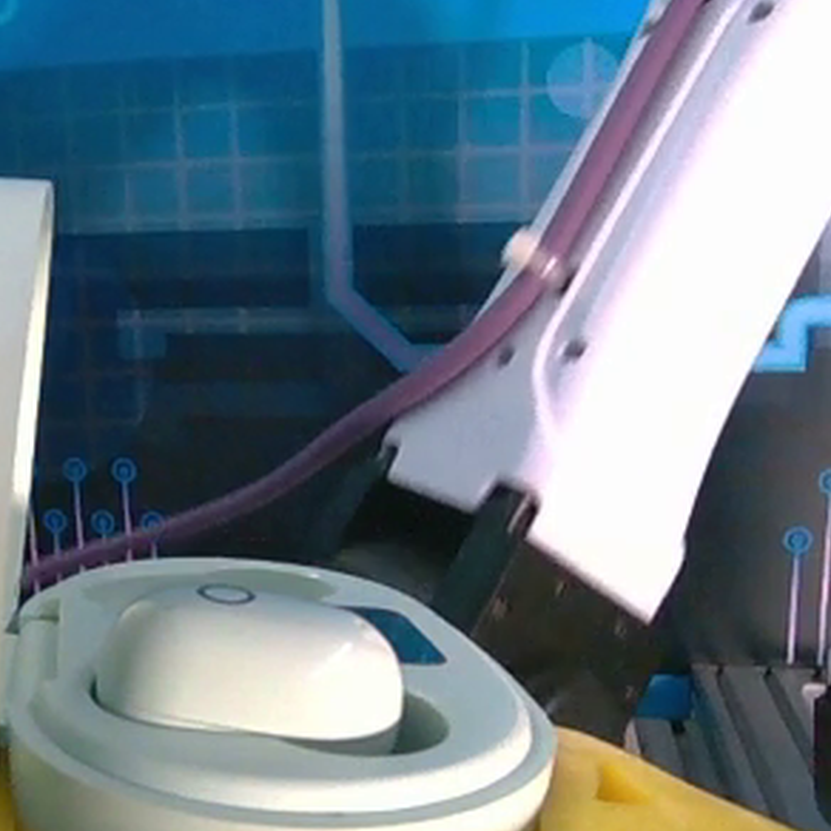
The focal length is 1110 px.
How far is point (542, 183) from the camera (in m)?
0.683
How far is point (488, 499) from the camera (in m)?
0.238
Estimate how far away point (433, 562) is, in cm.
24.4
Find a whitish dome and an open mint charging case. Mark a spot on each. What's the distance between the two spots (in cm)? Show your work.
Whitish dome: pixel (251, 675), depth ≈ 7.2 cm
Open mint charging case: pixel (263, 818), depth ≈ 6.3 cm
Difference in the image plane ≈ 0.6 cm
Depth difference = 7.2 - 6.3 = 0.9 cm
Distance = √(difference in the image plane² + depth difference²) = √(0.6² + 0.9²) = 1.1 cm
